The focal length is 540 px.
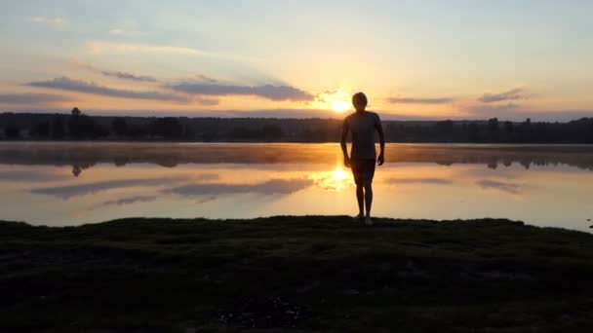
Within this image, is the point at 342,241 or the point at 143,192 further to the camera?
the point at 143,192

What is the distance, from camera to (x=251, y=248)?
9.66 m

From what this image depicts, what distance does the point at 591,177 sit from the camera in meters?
33.3

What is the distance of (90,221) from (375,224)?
9.60 m

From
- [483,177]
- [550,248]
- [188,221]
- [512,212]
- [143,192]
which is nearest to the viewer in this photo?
[550,248]

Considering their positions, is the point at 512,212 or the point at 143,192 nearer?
the point at 512,212

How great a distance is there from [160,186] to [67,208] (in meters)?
7.24

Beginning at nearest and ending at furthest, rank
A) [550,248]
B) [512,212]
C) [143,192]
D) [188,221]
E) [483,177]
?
[550,248], [188,221], [512,212], [143,192], [483,177]

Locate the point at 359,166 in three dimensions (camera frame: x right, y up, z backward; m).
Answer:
(1.47, -0.01, -12.62)

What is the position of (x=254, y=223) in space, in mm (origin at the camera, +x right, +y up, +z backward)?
(-1044, -1404, -13258)

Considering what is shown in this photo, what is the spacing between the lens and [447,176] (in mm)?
33781

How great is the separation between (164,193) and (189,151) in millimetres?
45936

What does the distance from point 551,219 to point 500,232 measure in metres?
8.02

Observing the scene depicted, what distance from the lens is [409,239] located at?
10.9 meters

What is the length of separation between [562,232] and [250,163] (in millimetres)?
34836

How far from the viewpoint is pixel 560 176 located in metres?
34.0

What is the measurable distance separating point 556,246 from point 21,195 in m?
20.6

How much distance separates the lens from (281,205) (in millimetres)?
20922

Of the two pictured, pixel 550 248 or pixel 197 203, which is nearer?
pixel 550 248

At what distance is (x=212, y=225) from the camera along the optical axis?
12828 mm

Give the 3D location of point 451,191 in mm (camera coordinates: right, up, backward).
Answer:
(7449, -1198, -25969)

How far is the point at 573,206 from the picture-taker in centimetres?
2141

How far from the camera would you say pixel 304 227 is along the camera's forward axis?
1262 cm
